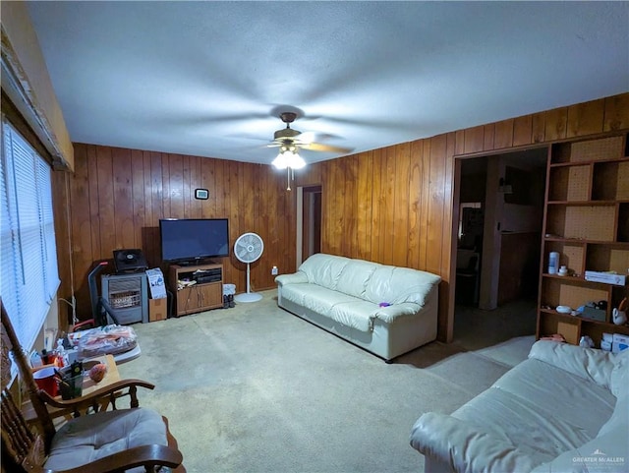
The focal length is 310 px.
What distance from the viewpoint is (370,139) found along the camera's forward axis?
352cm

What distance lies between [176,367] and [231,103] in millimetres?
2395

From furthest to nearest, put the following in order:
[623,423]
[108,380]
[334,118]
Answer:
[334,118] > [108,380] > [623,423]

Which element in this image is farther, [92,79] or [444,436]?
[92,79]

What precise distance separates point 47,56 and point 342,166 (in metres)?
3.51

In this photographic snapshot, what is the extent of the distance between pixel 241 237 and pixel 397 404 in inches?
127

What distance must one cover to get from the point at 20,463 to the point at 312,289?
325cm

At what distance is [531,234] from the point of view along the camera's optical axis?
5.33 meters

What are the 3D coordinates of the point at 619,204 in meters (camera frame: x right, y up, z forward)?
(2.31, 0.25, 2.31)

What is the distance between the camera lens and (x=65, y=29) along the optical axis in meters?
1.45

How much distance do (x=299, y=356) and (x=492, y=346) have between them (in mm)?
2116

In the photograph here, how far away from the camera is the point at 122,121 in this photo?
114 inches

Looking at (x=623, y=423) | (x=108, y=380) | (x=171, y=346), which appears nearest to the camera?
(x=623, y=423)

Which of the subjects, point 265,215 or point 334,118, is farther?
point 265,215

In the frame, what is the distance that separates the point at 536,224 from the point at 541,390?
459 centimetres

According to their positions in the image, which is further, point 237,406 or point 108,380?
point 237,406

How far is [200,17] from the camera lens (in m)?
1.36

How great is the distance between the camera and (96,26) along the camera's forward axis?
143cm

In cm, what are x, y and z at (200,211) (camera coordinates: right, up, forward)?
(-181, 39, 482)

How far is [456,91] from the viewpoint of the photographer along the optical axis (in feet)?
7.12

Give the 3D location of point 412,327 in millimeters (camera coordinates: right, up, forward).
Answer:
(1001, -935, 3123)

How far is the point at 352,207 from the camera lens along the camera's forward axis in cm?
453

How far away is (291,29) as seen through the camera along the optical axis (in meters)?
1.44
